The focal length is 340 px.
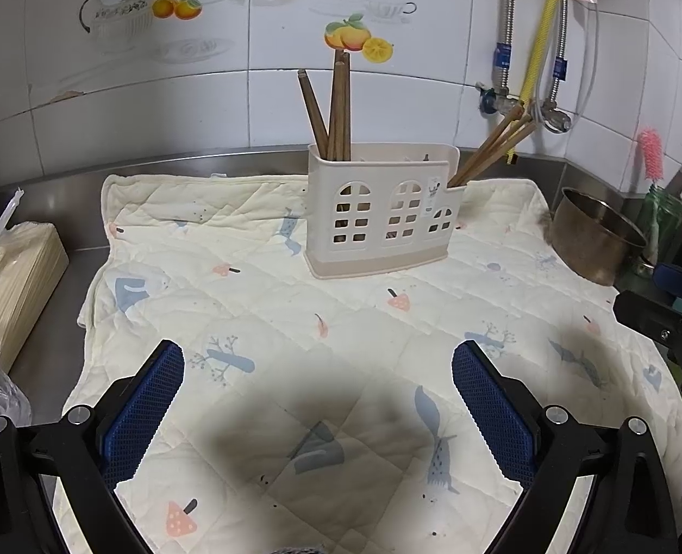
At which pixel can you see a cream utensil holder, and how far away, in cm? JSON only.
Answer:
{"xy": [383, 214], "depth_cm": 35.8}

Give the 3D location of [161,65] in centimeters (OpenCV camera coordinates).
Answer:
(-22.4, -26.3, 31.5)

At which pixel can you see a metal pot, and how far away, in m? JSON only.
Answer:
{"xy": [598, 234], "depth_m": 0.380}

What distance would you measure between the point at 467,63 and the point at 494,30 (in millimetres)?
86

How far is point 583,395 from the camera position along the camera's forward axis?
0.27 m

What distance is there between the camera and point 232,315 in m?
0.33

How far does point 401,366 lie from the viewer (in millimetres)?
300

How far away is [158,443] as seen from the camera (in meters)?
0.21

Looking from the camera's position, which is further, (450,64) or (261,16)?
(450,64)

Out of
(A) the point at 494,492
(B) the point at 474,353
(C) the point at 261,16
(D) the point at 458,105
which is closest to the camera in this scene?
(B) the point at 474,353

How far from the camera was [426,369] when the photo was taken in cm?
29.9

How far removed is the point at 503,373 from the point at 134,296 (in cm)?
39.3

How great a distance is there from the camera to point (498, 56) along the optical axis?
399 mm

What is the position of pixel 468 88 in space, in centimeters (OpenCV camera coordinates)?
(21.1, -29.6, 44.9)

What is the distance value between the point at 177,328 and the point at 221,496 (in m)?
0.17

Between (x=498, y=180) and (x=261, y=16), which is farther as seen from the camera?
(x=498, y=180)

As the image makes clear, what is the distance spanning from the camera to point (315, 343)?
313mm

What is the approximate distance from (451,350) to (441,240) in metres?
0.16

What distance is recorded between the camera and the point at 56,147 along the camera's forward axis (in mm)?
320

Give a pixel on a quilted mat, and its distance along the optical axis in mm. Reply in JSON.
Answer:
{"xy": [341, 333], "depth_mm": 327}
